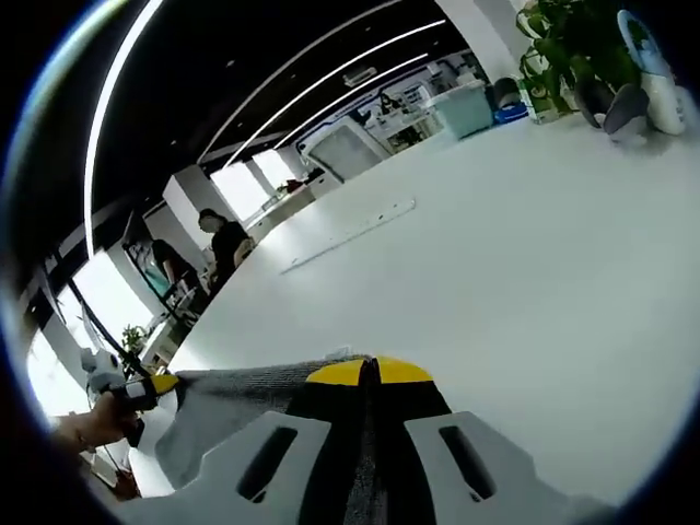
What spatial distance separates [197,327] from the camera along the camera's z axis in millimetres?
538

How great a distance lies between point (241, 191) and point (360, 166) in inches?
189.52

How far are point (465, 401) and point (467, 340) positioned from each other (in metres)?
0.041

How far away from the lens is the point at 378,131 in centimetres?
285.1

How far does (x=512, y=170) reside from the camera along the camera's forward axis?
0.255 metres

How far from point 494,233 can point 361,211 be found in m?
0.311

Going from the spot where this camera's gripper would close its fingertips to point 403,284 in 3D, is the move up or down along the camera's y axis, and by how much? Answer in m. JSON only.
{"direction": "up", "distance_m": 0.027}

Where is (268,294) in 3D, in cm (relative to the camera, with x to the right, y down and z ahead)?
(-17.3, 7.3, 39.3)

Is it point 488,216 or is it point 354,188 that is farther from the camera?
point 354,188

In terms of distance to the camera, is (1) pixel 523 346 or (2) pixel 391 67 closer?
(1) pixel 523 346

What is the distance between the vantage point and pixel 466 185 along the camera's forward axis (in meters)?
0.297

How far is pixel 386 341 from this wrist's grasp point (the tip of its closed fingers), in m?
0.041

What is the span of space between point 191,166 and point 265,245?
4.450 metres

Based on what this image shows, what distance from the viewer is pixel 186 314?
162.5cm

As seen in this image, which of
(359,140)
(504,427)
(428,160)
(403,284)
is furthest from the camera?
(359,140)

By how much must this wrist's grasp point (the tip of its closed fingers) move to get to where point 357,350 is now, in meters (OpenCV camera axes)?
(-0.016, 0.022, 0.047)

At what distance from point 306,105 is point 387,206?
6.032m

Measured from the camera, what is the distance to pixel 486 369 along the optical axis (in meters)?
0.105

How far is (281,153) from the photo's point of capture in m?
5.149

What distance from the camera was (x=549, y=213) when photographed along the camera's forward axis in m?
0.158

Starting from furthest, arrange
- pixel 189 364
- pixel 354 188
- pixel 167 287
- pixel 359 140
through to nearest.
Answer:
pixel 167 287
pixel 359 140
pixel 354 188
pixel 189 364

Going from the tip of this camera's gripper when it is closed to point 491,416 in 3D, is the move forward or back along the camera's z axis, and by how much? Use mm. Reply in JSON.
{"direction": "back", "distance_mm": 46}

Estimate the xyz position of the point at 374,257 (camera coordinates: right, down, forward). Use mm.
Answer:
(14, 4, 281)

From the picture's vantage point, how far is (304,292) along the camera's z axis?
1.032 ft

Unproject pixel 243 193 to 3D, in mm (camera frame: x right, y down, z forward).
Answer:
(-2882, -1478, 4885)

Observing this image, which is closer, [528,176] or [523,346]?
[523,346]

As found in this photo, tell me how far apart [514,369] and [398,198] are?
0.352 m
